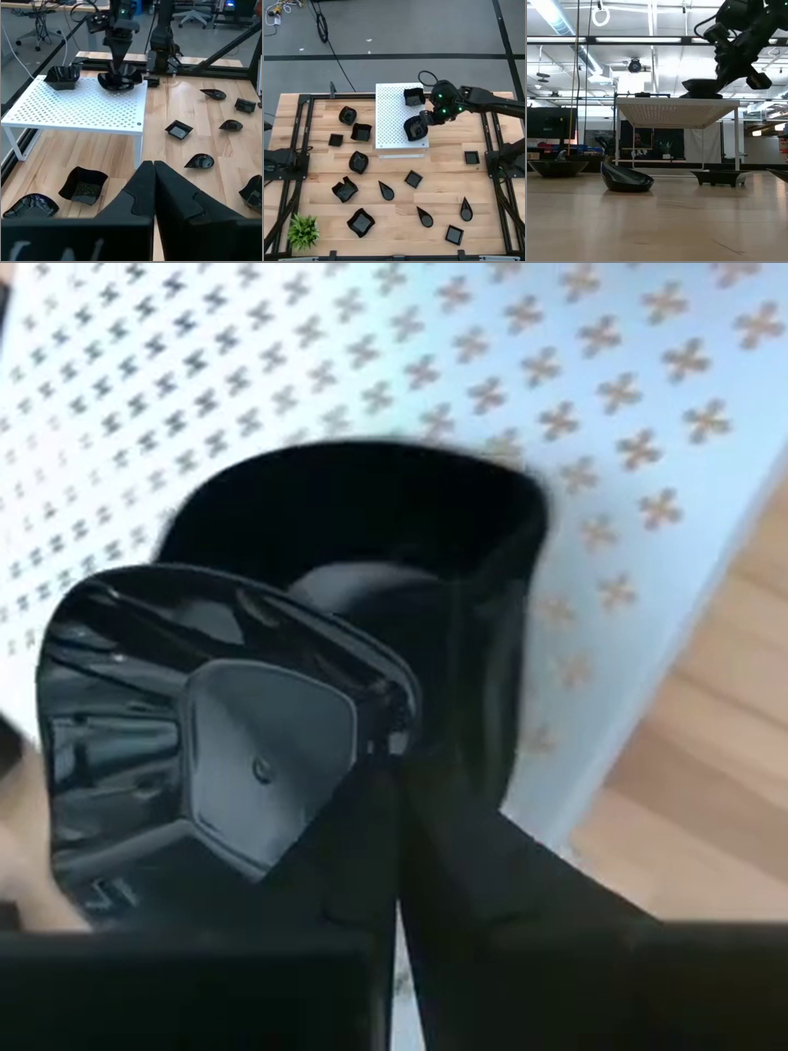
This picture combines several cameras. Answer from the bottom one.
Distance of the glossy black polygonal mini plate at (226, 756) from the lens? Use a full sentence.

From the viewpoint of this photo, the glossy black polygonal mini plate at (226, 756) is 11.9 cm away.

I'm curious how wide the glossy black polygonal mini plate at (226, 756) is. Use a full sentence.

In reality, the glossy black polygonal mini plate at (226, 756) is 5.0 cm wide.

